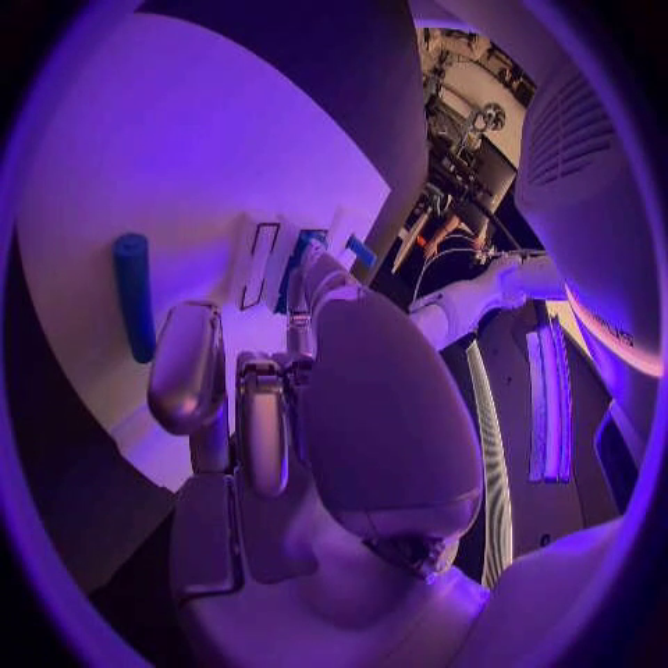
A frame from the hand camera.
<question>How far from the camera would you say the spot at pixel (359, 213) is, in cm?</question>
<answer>About 24.7 cm.</answer>
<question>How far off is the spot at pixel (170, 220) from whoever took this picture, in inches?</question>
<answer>Roughly 2.5 in from the viewpoint.</answer>
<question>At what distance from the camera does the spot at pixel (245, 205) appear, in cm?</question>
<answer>I'd say 9.7 cm.</answer>
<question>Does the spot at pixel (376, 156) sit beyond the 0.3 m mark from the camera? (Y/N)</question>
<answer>N</answer>
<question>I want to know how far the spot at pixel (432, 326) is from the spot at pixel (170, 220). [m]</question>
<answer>About 0.438 m apart.</answer>
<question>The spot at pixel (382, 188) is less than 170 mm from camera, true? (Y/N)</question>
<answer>N</answer>
